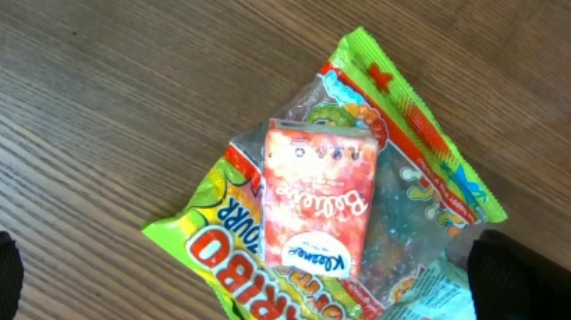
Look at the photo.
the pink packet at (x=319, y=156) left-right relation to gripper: right
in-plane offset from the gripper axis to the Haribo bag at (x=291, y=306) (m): right 0.025, down 0.145
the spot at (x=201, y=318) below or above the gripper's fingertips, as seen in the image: below
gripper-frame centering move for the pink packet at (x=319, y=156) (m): right 0.034, down 0.046
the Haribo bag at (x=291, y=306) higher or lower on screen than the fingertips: lower
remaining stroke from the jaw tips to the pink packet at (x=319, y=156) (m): 0.107
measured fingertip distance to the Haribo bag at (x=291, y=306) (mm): 181
